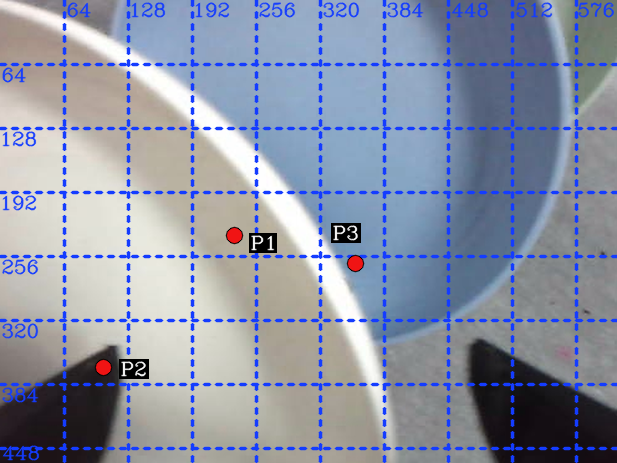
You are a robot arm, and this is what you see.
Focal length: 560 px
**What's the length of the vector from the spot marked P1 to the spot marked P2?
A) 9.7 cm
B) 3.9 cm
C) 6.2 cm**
B

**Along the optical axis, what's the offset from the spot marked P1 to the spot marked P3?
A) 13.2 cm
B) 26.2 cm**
A

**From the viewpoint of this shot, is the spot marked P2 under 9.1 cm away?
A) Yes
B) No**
B

